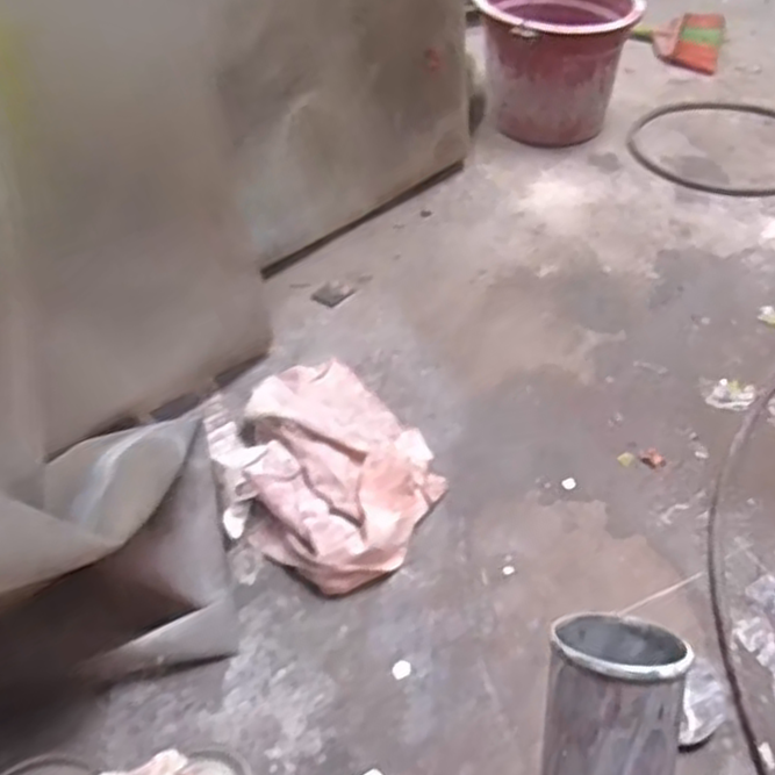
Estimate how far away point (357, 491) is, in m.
0.880
